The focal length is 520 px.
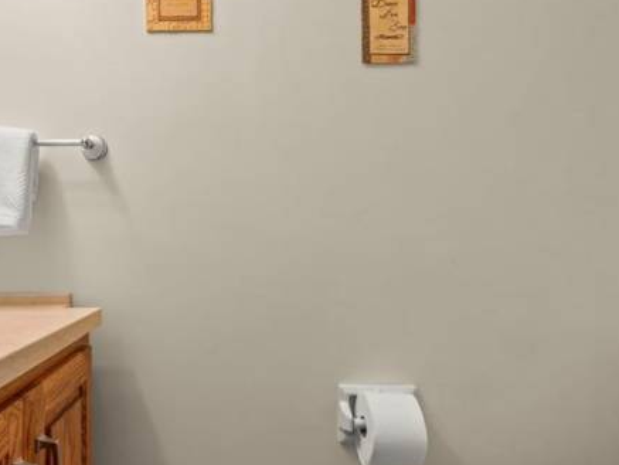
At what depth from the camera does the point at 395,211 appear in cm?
123

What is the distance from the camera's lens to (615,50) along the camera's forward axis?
1.30 metres

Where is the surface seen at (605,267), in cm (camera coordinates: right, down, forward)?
(67, 8, 128)

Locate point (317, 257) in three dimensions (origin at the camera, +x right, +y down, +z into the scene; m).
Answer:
(0.01, 0.06, 1.20)

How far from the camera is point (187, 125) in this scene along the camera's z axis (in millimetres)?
1170

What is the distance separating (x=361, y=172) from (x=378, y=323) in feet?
1.15

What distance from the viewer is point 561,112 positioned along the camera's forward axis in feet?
4.18

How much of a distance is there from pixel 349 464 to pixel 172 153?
2.70 ft

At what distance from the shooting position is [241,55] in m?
1.19

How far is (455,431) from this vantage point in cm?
123

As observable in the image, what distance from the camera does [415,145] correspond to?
1.23 m

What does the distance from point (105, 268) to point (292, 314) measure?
447mm

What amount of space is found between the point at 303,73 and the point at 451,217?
0.48m

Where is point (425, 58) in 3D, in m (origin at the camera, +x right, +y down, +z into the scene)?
(0.26, -0.40, 1.24)

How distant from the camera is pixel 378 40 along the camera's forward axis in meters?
1.22

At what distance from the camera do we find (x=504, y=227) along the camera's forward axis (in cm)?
125

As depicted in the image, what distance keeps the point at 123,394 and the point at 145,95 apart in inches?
27.4

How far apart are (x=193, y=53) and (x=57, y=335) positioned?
2.33 feet
